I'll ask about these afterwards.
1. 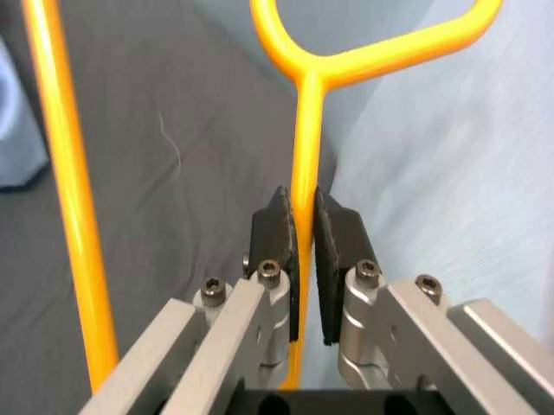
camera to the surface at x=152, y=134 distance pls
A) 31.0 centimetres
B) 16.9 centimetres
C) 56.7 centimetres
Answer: A)
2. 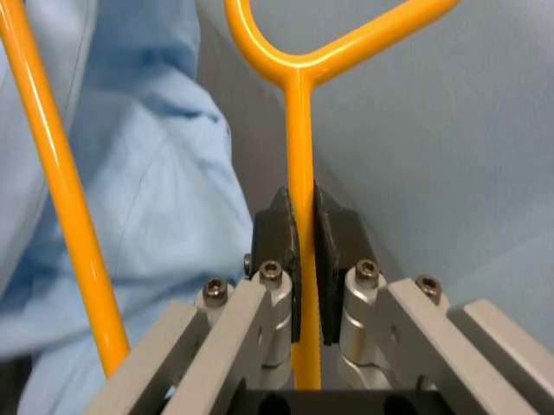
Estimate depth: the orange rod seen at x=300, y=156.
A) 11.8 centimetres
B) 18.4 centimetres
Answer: A)
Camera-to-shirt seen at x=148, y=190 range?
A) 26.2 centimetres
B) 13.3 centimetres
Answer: A)
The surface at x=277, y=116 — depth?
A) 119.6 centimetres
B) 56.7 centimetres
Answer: B)
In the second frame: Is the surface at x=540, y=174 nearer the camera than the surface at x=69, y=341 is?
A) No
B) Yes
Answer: A)
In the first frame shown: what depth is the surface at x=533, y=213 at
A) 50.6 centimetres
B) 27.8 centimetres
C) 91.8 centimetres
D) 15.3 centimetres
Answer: D)
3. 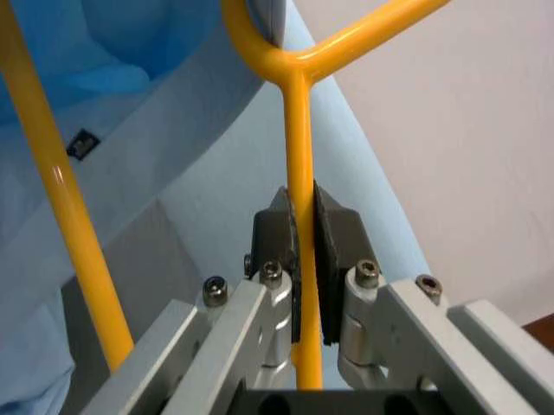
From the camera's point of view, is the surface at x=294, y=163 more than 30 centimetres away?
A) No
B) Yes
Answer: A)
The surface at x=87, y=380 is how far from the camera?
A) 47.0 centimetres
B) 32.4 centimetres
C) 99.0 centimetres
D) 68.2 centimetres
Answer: B)
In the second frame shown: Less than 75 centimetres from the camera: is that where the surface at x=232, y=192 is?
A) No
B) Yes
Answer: B)
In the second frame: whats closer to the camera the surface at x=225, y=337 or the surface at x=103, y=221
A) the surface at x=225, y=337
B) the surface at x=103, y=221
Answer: A)
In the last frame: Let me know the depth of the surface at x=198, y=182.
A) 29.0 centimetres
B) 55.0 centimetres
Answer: B)
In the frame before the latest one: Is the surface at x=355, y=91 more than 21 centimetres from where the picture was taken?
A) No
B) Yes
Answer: B)
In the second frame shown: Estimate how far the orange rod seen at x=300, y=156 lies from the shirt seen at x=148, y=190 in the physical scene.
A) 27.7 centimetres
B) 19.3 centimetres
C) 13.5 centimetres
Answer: B)
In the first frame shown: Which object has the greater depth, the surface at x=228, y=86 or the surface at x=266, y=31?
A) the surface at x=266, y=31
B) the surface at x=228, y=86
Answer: B)
